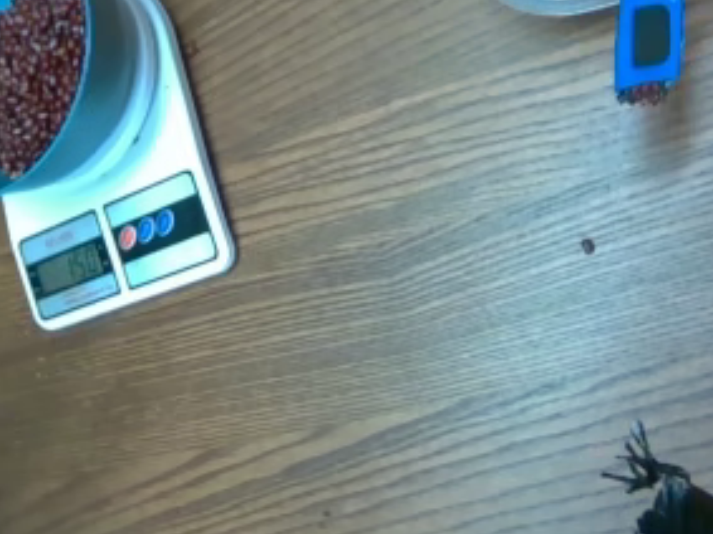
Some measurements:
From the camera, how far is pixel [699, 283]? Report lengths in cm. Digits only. 39.8
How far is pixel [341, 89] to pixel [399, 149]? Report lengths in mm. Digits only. 50
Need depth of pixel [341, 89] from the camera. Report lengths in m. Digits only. 0.460
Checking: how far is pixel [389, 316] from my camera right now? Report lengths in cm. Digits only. 45.0
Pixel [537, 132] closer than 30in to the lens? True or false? true
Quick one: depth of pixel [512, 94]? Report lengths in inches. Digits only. 16.9
